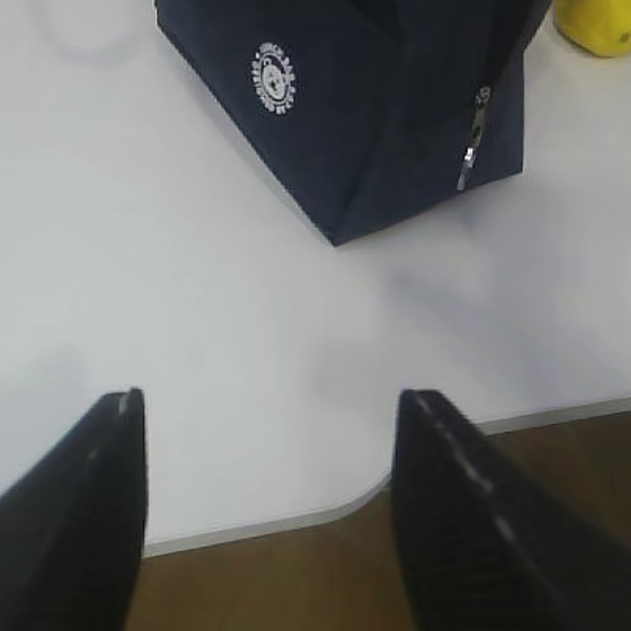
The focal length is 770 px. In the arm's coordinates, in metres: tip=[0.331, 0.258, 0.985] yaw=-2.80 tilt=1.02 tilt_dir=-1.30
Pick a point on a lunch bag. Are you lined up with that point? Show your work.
Lunch bag: pixel (383, 65)
Going straight down, the gripper lands: below the image
Gap right in the image ≈ 0.045 m
Gap up in the image ≈ 0.165 m
Image right, in the arm's axes = (cos(yaw), sin(yaw)) = (cos(-2.80), sin(-2.80)) = (-0.942, -0.335)
Image up, in the arm's axes = (-sin(yaw), cos(yaw)) = (0.335, -0.942)
Move = gap right × image right + gap up × image up = 0.045 × (-0.942, -0.335) + 0.165 × (0.335, -0.942) = (0.013, -0.171) m
New position = tip + move = (0.331, 0.258) + (0.013, -0.171) = (0.344, 0.087) m
Distance to move = √(0.013² + (-0.171)²) = 0.171 m
Lined up (within 0.02 m)? 0.171 ≥ 0.02, so no
